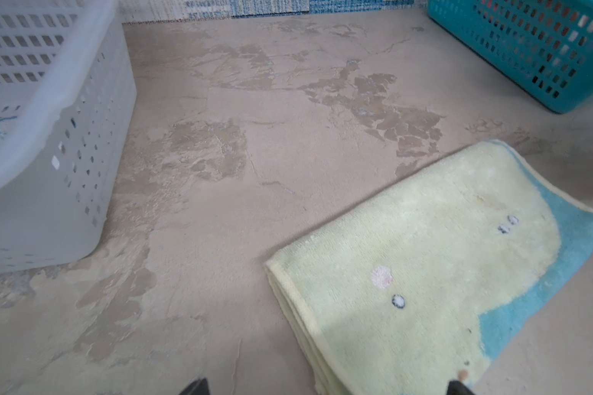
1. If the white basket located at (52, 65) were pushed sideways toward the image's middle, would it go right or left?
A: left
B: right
B
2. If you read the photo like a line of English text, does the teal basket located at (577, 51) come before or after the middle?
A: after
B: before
A
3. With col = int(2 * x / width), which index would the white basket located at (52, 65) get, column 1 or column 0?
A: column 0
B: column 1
A
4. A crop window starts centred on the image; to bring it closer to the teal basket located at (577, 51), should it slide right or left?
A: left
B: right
B
